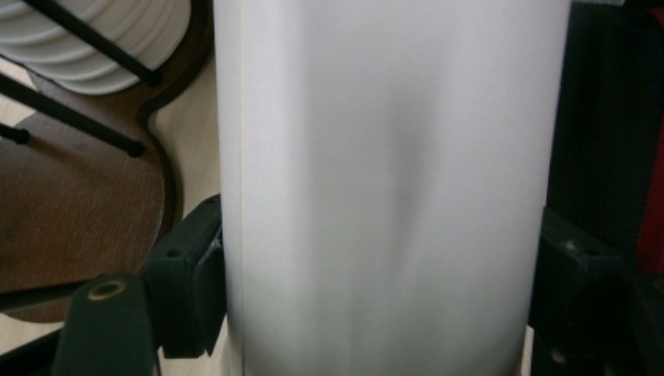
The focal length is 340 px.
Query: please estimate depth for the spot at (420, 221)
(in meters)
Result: 0.054 meters.
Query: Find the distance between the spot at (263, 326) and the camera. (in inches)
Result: 2.4 inches.
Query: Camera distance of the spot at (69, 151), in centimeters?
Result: 17.0 centimeters.
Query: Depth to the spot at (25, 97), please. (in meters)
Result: 0.111 meters.
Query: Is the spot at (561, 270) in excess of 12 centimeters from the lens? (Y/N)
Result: N.
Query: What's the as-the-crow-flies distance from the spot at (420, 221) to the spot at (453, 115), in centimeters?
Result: 1.7 centimeters.
